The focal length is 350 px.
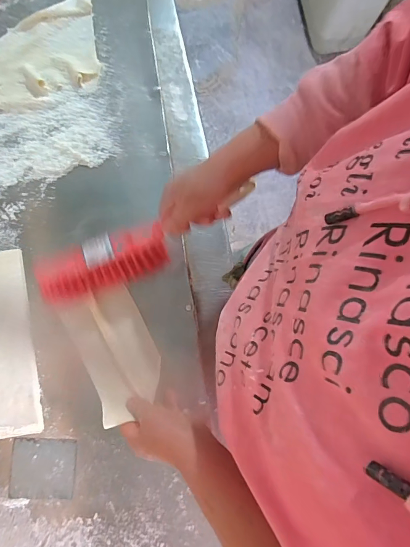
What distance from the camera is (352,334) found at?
0.198m

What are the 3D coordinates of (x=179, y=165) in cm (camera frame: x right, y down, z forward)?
(-4.6, -17.4, 57.9)

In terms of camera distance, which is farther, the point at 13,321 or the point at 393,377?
the point at 13,321

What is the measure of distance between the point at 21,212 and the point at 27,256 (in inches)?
2.77

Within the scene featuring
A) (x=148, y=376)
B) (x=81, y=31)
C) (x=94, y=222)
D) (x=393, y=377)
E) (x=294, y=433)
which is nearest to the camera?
(x=393, y=377)

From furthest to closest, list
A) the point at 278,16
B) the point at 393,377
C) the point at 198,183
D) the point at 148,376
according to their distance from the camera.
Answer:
1. the point at 278,16
2. the point at 148,376
3. the point at 198,183
4. the point at 393,377

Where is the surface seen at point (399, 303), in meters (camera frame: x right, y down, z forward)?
(0.088, 0.015, 0.175)

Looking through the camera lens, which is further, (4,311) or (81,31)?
(81,31)

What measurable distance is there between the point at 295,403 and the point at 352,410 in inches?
1.54

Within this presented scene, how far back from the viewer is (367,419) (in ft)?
0.585

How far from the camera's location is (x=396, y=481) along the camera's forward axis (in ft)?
0.524

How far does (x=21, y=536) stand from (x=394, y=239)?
1.748ft

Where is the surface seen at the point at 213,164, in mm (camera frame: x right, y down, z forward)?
(5, -120, 402)

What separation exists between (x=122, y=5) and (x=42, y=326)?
1.870ft

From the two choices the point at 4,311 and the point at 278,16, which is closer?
the point at 4,311

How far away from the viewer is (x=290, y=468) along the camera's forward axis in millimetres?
216

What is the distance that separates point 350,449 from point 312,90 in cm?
32.3

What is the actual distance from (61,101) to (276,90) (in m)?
1.428

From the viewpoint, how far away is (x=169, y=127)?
1.941 ft

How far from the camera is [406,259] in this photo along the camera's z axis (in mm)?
194

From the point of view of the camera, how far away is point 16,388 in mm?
439

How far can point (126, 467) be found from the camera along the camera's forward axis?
440mm

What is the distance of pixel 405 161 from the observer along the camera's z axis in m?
0.209
